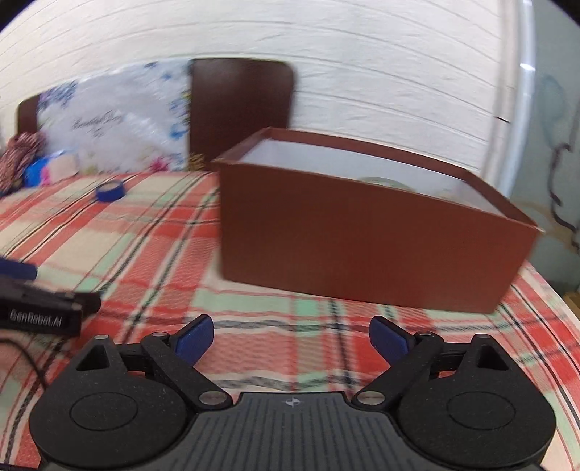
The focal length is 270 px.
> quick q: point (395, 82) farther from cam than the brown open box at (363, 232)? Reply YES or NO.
YES.
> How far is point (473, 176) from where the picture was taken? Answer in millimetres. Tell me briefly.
The z-distance from the camera to point (473, 176) is 292 mm.
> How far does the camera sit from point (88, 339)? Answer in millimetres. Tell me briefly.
From where the picture was taken, point (88, 339) is about 146 mm away.
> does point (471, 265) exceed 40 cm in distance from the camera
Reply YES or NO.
NO.
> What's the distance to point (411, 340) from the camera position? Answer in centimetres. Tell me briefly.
The depth of point (411, 340) is 9.1 cm.
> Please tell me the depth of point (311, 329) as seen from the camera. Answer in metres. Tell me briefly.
Relative to the camera, point (311, 329) sits at a depth of 0.190 m.
